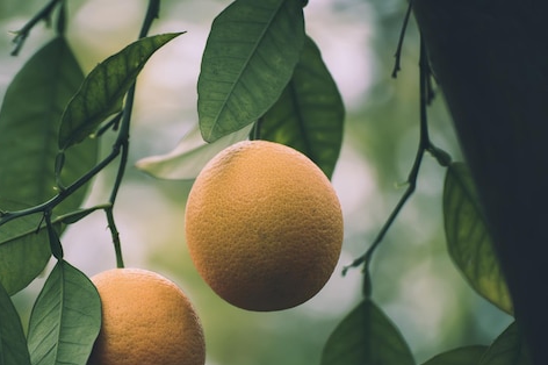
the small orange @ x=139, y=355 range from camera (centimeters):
67.1
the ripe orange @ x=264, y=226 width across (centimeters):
7.3
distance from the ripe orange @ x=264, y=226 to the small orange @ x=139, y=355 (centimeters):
8.2
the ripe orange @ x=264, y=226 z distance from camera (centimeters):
67.6
